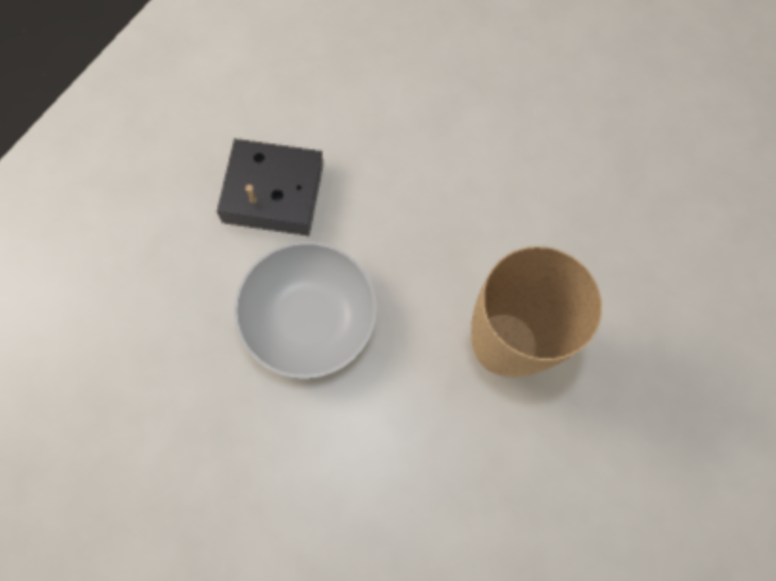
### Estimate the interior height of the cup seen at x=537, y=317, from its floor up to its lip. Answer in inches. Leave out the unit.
6

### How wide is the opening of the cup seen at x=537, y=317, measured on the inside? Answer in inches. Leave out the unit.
4

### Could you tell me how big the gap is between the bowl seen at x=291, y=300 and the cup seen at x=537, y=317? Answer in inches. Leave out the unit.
4

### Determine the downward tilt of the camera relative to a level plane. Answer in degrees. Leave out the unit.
72

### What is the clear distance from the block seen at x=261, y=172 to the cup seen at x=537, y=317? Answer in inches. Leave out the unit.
8

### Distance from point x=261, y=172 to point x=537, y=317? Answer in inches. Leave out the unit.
13

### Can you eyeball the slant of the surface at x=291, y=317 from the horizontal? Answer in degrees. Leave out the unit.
0

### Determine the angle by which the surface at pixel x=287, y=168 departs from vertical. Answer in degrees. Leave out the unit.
90

